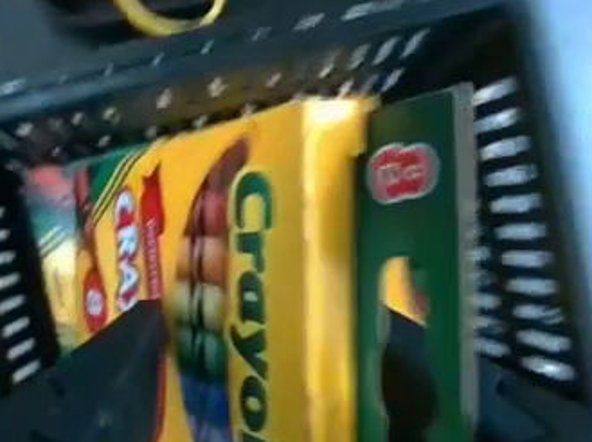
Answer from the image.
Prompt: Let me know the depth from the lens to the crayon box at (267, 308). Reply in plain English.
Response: 8.3 cm or so.

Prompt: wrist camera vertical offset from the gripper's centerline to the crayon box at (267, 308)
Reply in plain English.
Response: 1.7 cm up in the tool frame.

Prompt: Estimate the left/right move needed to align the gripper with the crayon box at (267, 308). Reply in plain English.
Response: Best guess: 0.3 cm left.

